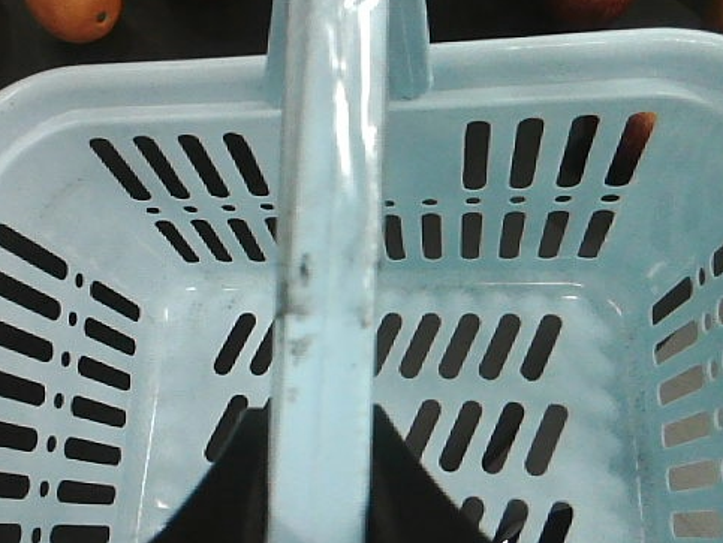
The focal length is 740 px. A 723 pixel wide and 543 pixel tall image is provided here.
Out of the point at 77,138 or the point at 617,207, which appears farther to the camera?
the point at 617,207

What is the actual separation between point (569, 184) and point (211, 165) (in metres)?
0.127

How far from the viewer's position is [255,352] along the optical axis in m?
0.344

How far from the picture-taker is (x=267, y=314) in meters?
0.340

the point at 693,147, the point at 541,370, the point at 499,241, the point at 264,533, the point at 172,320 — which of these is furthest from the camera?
the point at 172,320

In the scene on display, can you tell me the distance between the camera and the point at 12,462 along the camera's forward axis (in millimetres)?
251

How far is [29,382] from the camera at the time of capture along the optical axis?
0.259 m

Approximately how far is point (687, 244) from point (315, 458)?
0.744 ft

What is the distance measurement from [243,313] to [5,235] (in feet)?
0.456

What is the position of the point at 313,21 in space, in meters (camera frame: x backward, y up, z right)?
(-0.104, 0.035, -0.007)

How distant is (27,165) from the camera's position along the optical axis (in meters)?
0.248

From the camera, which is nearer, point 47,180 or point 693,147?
point 693,147

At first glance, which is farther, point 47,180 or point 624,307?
point 624,307

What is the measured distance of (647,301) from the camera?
0.316 meters

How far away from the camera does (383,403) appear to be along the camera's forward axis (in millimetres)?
319

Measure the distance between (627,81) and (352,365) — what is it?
0.542ft

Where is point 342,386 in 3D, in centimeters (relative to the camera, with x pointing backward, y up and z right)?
(-9.1, -1.4, -0.2)

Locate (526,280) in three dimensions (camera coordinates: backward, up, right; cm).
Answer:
(-35.0, -0.4, 7.5)

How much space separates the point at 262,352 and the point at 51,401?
95 mm

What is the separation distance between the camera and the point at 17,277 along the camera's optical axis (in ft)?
0.829

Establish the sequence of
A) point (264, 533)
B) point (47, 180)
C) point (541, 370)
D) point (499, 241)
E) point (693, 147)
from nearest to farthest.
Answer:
1. point (264, 533)
2. point (693, 147)
3. point (47, 180)
4. point (499, 241)
5. point (541, 370)

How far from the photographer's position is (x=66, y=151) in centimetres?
25.3

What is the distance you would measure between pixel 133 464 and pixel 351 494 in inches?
10.96
